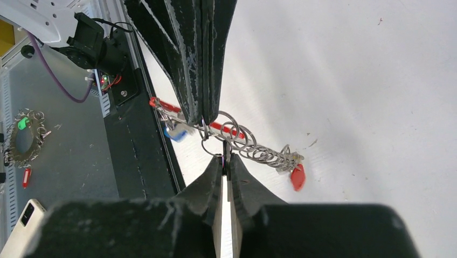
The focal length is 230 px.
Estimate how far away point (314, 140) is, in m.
0.362
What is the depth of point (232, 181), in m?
0.097
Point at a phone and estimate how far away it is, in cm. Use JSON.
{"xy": [19, 228], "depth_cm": 56.8}
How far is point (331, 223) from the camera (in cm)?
3.1
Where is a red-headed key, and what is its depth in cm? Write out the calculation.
Pixel: (297, 176)
Endpoints: (295, 167), (301, 189)
Span in the image = sqrt((301 - 295)^2 + (189 - 167)^2) = 23 px
Real span: about 3.3 cm
Distance from the camera = focal length * real span / span in the image = 230 * 3.3 / 23 = 33.0 cm
